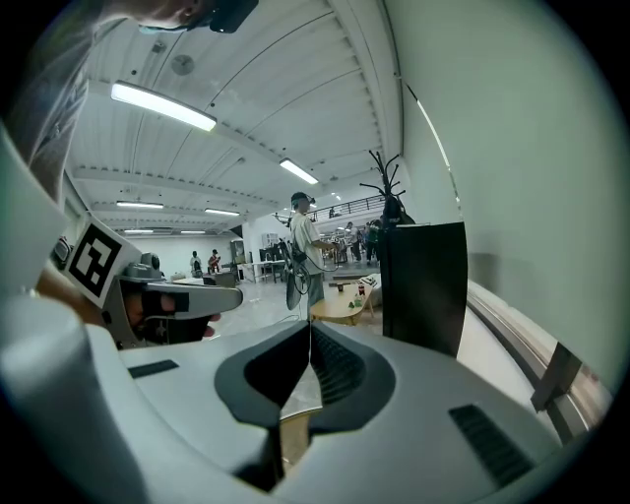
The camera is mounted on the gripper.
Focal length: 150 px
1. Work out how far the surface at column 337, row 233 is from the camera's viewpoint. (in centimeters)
Maybe 441.2 cm.
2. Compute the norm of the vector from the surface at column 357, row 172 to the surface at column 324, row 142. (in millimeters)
roughly 1355 mm
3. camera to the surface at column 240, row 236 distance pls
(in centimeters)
Its depth is about 457.7 cm.
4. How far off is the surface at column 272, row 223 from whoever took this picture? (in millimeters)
Roughly 4420 mm.
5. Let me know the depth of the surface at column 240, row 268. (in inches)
About 170.4 in.
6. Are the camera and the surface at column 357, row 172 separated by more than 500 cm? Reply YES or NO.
NO
